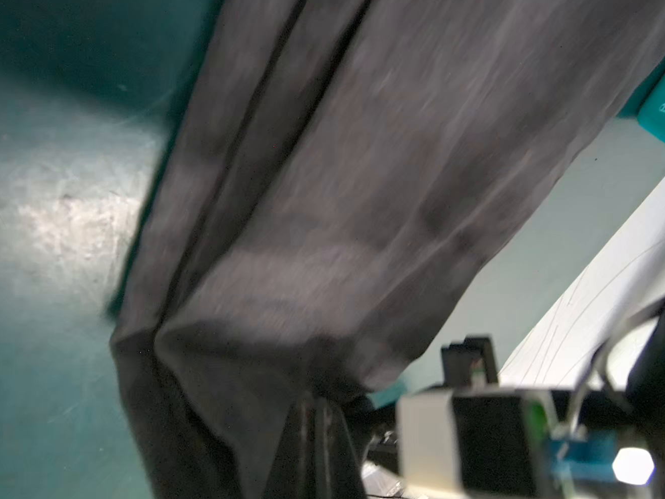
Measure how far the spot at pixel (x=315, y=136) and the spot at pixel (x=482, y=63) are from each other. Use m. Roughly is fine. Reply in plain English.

A straight line from the spot at pixel (x=315, y=136) to the spot at pixel (x=482, y=63) would be 0.07 metres long.

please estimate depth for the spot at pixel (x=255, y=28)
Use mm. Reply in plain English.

The spot at pixel (x=255, y=28) has a depth from the camera of 90 millimetres.

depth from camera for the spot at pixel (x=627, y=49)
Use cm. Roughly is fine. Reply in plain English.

The distance between the lens and the spot at pixel (x=627, y=49) is 18 centimetres.

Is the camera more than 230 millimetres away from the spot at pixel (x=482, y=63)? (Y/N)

N

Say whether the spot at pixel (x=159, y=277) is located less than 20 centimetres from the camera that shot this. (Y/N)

Y

